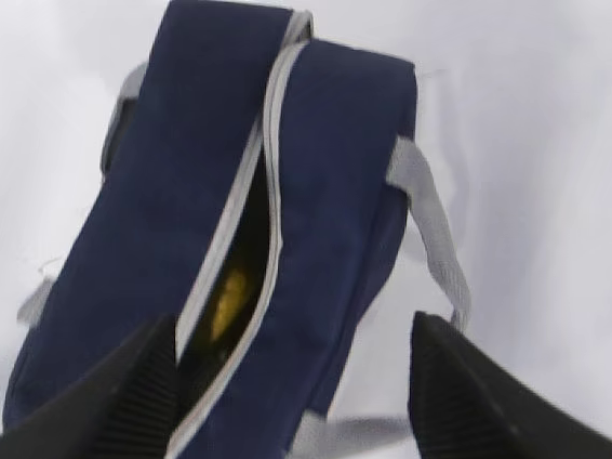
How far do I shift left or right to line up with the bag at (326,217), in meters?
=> Right by 0.015 meters.
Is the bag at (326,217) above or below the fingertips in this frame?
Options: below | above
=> above
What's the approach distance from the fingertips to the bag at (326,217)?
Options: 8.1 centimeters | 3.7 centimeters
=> 8.1 centimeters
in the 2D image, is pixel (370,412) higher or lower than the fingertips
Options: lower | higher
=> lower
